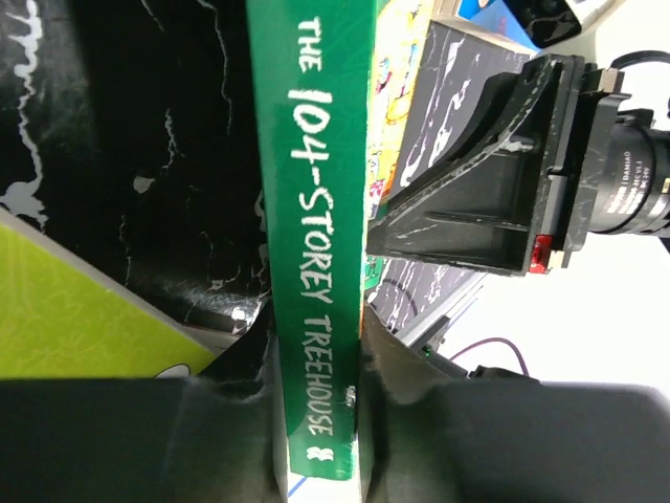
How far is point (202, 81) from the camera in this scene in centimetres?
12.4

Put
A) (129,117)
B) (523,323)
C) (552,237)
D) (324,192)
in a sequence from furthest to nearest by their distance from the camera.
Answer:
(523,323) → (552,237) → (129,117) → (324,192)

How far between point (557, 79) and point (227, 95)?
13.0cm

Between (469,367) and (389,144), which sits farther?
(469,367)

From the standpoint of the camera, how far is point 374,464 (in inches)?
3.14

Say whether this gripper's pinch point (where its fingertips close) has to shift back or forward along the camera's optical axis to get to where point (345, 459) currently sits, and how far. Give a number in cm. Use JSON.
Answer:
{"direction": "back", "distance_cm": 2.4}

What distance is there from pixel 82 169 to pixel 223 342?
97mm

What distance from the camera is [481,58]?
0.951 ft

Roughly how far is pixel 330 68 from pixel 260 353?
0.200ft

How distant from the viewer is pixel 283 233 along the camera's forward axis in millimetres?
87

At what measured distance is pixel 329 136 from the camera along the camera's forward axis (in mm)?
75

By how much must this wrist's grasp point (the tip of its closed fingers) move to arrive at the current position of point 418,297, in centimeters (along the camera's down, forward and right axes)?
(2.5, 28.1, 8.8)

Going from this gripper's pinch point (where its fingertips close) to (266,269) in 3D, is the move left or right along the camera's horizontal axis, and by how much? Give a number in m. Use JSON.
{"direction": "left", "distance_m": 0.031}

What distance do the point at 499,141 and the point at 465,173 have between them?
1.8cm

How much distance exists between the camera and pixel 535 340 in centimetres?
72.8

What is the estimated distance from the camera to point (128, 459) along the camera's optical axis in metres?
0.030

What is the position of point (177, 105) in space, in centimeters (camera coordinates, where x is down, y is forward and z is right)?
(-4.5, 12.1, -4.7)

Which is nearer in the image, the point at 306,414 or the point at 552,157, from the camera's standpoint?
the point at 306,414

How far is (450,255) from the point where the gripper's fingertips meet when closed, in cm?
6.9

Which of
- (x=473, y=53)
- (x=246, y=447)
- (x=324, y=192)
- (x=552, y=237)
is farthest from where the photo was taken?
(x=473, y=53)

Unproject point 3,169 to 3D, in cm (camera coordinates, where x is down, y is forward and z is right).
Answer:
(-2.0, 9.3, -7.6)

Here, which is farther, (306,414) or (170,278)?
(170,278)

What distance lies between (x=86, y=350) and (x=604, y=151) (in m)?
0.194

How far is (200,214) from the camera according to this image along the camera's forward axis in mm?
145

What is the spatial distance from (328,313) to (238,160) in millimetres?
78

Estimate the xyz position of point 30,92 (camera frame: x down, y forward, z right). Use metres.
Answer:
(-0.037, 0.091, -0.069)

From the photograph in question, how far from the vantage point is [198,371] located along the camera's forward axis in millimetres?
103
